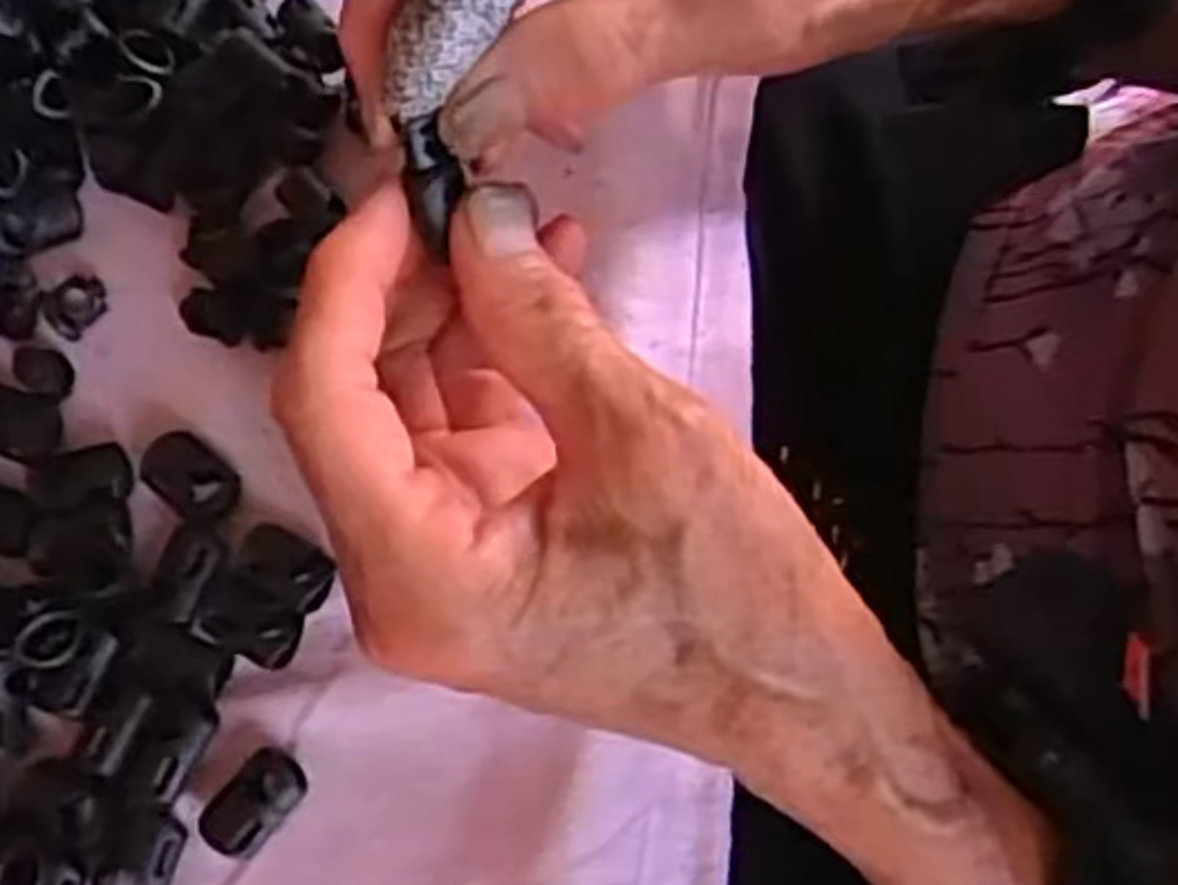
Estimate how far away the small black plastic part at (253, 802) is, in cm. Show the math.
Endpoints: (294, 757), (211, 850)
Real size ≈ 2.4 cm
Size in pixels = √((294 - 211)² + (850 - 757)²) = 125 px
Focal length ≈ 1310 px
Distance = focal length · real size / size in pixels = 1310 · 2.4 / 125 = 25.2 cm
